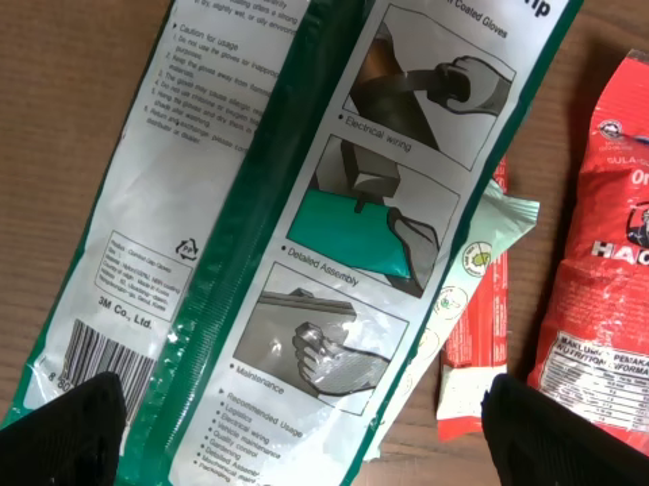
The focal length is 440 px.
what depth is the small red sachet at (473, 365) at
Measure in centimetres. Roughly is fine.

Approximately 19 centimetres.

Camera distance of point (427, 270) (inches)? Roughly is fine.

Its depth is about 6 inches.

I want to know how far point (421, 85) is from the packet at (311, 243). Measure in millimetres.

My estimate is 63 millimetres.

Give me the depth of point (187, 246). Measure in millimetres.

154 millimetres, roughly.

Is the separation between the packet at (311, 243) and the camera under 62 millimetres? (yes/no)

No

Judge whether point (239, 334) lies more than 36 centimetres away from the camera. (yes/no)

No

